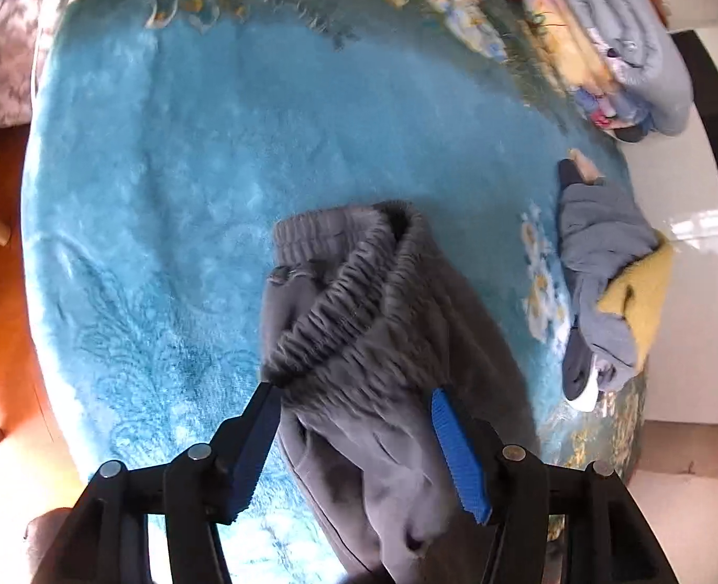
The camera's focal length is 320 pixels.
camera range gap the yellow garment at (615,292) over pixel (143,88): 20.7 cm
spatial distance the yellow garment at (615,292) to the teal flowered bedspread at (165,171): 52.5 cm
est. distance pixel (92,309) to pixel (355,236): 15.8 cm
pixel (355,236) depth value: 17.7 cm
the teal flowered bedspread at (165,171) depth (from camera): 15.8 cm
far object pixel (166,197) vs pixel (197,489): Pixel (166,197)
